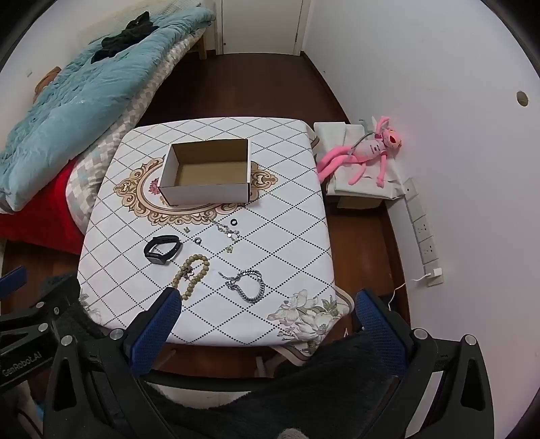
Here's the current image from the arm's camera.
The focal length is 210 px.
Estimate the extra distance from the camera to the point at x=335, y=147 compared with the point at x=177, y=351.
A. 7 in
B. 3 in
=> A
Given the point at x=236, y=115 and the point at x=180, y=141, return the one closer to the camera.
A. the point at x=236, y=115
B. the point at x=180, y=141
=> B
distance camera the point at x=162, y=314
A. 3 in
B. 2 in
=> A
